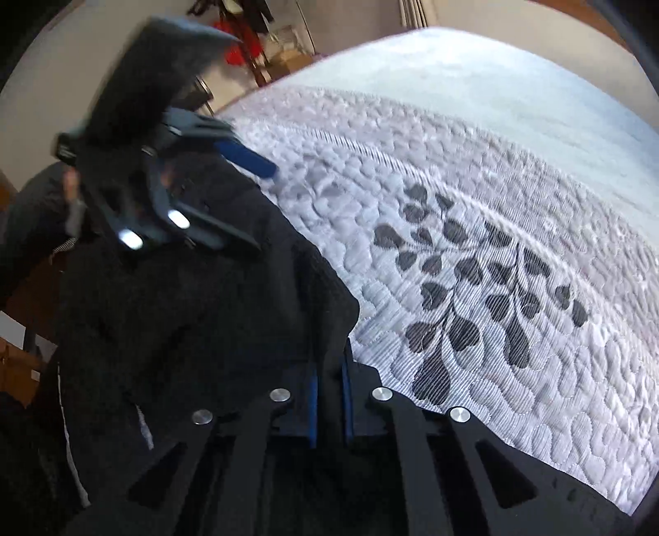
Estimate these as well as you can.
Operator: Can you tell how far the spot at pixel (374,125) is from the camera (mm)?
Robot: 263 millimeters
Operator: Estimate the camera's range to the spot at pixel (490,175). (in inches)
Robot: 7.2 inches
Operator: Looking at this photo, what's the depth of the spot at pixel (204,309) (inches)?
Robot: 6.1 inches
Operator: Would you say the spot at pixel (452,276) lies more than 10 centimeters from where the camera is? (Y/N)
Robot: Y
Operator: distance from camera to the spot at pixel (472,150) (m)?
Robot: 0.203 meters
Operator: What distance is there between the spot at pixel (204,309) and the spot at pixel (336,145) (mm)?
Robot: 220 millimeters
